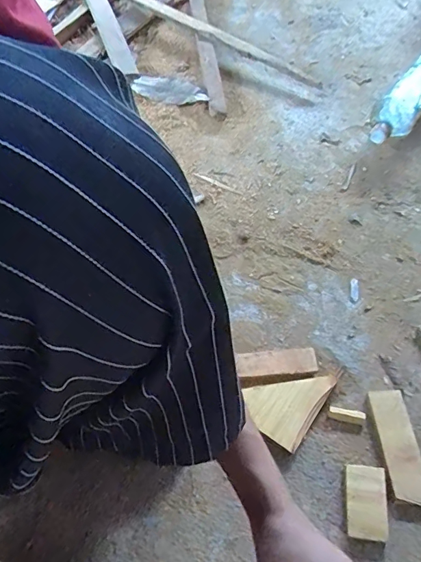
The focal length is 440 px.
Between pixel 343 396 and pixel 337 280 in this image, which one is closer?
pixel 343 396

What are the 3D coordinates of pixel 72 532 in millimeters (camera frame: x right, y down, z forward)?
(-144, 263, 467)

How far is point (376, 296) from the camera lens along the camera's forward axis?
61.9cm

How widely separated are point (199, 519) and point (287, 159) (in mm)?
601

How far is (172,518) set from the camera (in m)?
0.473

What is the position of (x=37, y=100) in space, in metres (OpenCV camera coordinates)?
(-0.052, -0.055, 0.135)

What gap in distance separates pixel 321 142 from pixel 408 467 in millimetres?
574

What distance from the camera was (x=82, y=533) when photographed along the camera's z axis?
467 millimetres

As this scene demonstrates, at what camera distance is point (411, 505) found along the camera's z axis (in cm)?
46.9

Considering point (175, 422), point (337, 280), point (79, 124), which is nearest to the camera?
point (79, 124)

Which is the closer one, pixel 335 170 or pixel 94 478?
pixel 94 478

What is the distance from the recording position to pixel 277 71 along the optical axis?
0.924 m

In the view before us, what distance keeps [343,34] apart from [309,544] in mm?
1160

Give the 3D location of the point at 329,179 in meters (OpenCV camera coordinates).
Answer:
(0.208, -0.177, 0.760)

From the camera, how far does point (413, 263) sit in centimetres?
65.5

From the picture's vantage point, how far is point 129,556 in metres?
0.453

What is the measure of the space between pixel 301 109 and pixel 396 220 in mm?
313

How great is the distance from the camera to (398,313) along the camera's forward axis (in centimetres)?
60.4

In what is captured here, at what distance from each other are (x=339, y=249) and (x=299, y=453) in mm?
307

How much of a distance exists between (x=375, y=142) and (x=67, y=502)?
722mm

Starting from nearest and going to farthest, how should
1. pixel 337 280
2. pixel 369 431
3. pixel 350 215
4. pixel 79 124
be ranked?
pixel 79 124
pixel 369 431
pixel 337 280
pixel 350 215

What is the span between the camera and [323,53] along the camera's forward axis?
41.35 inches

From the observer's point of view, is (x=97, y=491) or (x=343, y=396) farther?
(x=343, y=396)
